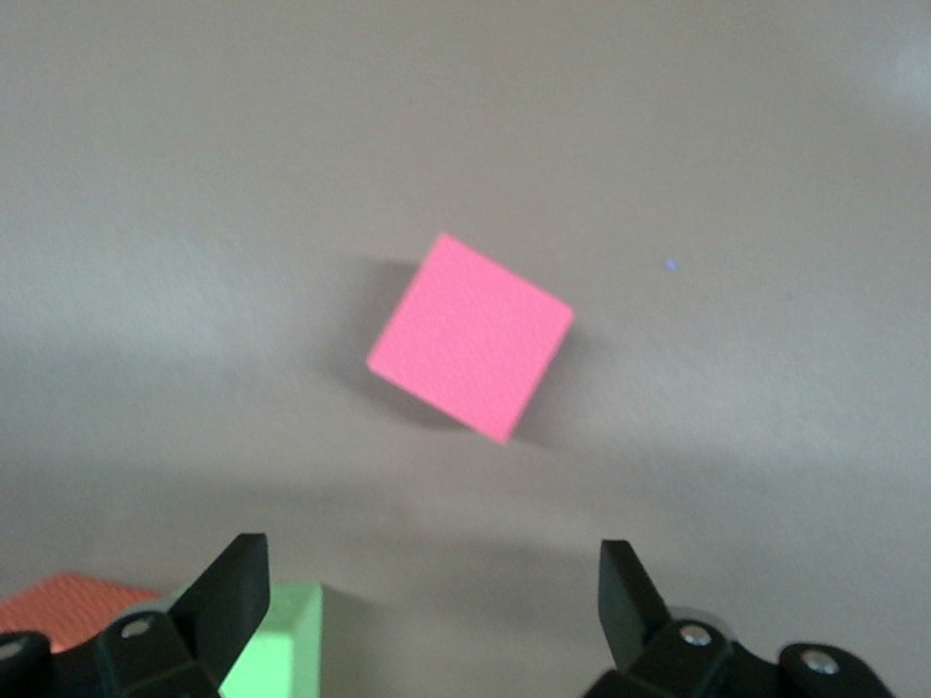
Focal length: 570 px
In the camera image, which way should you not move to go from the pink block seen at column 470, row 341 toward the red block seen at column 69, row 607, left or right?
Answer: Right.
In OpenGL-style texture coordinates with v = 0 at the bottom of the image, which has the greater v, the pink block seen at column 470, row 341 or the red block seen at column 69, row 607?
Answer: The pink block.
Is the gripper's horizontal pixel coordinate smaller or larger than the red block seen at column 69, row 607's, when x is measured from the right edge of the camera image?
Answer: Smaller.
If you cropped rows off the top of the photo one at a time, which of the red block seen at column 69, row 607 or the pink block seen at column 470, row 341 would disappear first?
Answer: The pink block.
